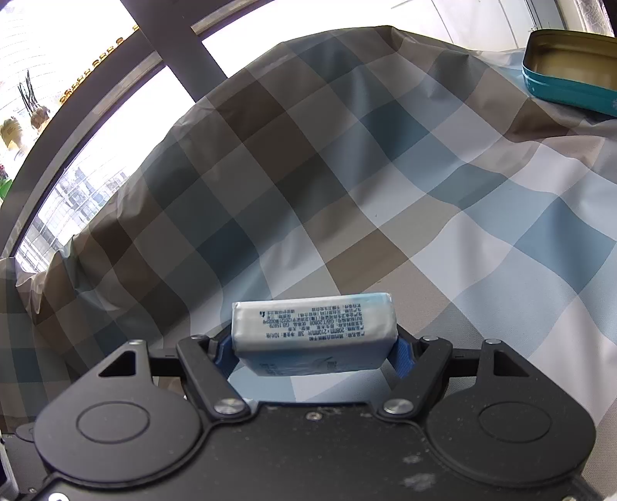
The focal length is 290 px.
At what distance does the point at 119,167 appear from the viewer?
0.51m

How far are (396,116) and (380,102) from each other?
0.03 metres

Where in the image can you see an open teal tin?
(570, 69)

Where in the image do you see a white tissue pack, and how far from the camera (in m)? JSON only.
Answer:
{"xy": [314, 333], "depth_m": 0.101}

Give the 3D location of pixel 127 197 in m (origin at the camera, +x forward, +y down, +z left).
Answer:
(0.313, -0.074, 0.247)

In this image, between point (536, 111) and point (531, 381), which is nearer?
point (531, 381)

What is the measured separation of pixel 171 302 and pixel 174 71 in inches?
14.22

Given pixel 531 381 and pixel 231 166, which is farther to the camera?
pixel 231 166

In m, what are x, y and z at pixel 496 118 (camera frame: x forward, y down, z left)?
(0.258, -0.156, -0.207)

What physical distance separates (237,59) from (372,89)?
0.962 ft

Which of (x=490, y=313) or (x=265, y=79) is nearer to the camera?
(x=490, y=313)

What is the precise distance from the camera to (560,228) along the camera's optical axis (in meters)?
0.15

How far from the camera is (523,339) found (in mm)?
124

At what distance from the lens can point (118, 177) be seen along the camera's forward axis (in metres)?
0.52

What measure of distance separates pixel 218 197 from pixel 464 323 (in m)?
0.28

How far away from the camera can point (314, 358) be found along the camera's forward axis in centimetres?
10.6

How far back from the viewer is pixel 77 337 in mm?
327

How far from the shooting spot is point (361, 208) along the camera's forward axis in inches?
12.05

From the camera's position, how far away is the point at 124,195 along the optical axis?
12.49 inches
